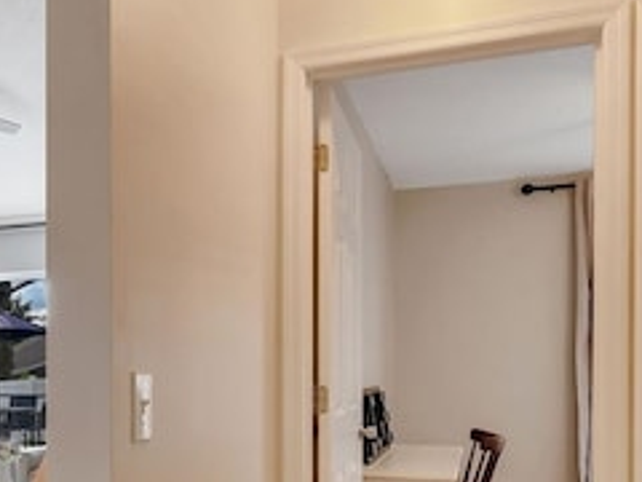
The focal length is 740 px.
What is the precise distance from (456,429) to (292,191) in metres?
3.34

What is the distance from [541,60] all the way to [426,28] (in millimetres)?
1289

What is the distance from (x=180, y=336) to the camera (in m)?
1.45

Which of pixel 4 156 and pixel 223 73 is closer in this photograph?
pixel 223 73

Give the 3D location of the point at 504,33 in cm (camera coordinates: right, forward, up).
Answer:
(46, 220, 53)

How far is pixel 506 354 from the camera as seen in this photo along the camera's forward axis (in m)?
5.10

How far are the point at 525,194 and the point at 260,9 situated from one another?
3.42 m

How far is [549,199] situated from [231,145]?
373cm

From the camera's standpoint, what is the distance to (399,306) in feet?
17.3

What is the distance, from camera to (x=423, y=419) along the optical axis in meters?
5.12

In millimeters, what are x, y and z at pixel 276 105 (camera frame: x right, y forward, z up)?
(-149, 2276, 384)

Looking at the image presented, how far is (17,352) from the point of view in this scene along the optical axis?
6151 mm

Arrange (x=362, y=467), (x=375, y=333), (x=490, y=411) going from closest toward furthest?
1. (x=362, y=467)
2. (x=375, y=333)
3. (x=490, y=411)

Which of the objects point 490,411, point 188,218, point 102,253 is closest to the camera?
point 102,253

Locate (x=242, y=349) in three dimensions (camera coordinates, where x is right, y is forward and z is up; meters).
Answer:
(-0.21, 1.86, -0.28)

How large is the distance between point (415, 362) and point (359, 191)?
221 cm

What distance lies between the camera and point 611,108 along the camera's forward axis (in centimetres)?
212

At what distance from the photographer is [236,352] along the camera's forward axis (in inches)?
71.4

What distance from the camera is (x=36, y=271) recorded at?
20.0ft

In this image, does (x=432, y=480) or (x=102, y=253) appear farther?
(x=432, y=480)

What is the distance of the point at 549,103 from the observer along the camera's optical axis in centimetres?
388

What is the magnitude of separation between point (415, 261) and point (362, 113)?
1.72 metres

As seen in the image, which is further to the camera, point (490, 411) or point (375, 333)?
point (490, 411)
